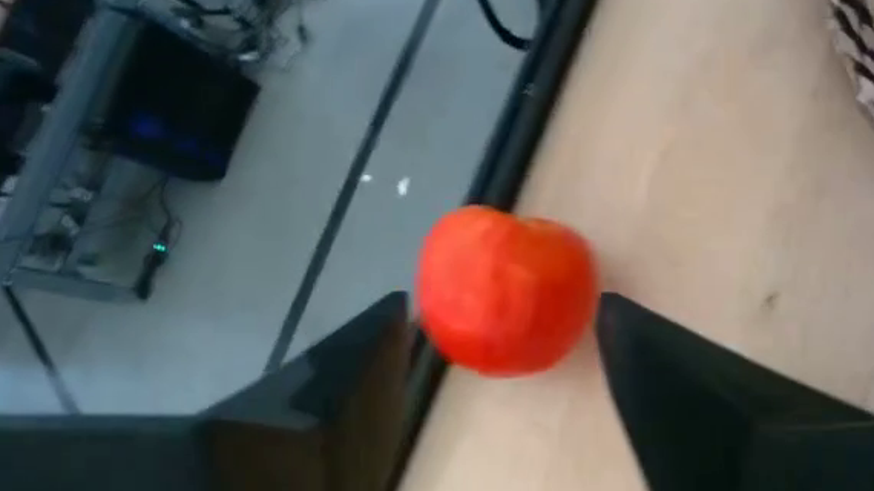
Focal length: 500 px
the orange-red round fruit seen at (503, 289) from gripper fingertips	65 millimetres
